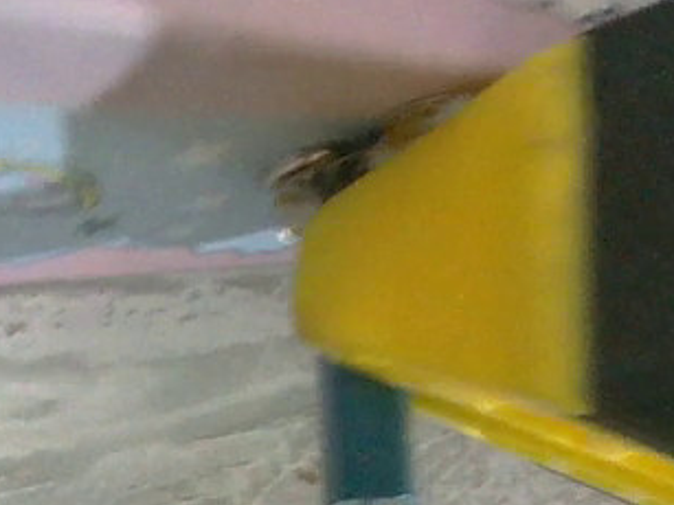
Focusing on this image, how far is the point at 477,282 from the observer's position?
0.078 m

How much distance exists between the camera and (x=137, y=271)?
140 mm

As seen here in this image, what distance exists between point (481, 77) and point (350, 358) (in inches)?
1.33

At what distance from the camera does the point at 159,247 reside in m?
0.130

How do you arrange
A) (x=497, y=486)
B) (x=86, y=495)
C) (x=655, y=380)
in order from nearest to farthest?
(x=655, y=380), (x=86, y=495), (x=497, y=486)

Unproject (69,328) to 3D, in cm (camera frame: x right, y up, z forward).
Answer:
(-4.0, -1.2, 13.2)

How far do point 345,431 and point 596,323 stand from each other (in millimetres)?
40

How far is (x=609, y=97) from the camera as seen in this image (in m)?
0.071

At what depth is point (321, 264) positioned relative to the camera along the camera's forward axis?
102mm

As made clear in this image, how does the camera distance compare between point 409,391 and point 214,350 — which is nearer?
point 409,391

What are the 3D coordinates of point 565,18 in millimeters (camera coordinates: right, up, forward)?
(28, 28, 105)

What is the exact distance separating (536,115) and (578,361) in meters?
0.022

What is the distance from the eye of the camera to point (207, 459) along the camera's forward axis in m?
0.138

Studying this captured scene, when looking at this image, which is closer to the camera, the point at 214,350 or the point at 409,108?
the point at 409,108

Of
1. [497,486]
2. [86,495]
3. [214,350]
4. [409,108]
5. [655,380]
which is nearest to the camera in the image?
[655,380]

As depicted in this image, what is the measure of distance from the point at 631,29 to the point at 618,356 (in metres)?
0.027

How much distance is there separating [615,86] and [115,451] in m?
0.092

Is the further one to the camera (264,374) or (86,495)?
(264,374)

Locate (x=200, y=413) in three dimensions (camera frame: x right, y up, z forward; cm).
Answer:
(-2.2, -2.6, 14.0)

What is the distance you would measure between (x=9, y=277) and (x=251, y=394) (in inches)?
1.68

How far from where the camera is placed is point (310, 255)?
0.105m

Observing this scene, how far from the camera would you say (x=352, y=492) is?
3.83 inches

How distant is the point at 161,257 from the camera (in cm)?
13.5
